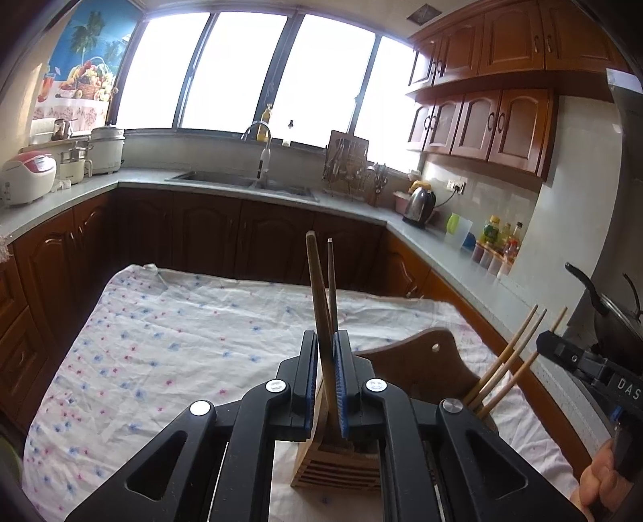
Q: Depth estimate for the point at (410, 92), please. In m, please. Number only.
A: 1.3
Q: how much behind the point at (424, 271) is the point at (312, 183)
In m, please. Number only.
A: 0.7
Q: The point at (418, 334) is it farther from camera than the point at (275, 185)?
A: no
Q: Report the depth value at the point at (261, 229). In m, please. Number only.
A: 1.1
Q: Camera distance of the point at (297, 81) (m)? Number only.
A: 1.4
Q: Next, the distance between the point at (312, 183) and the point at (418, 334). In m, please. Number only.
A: 1.6
